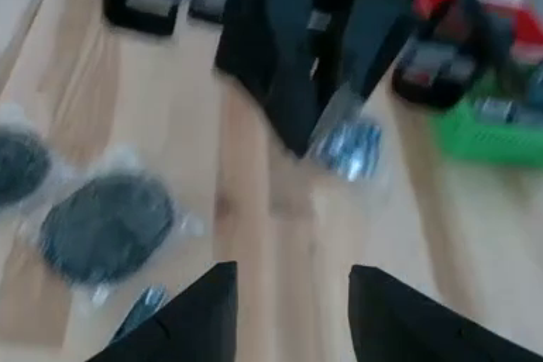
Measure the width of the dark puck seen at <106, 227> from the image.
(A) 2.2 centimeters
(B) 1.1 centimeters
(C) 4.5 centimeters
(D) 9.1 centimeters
D
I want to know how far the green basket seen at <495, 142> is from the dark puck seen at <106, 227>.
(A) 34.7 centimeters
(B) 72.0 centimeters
A
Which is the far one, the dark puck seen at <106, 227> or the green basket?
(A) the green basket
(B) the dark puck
A
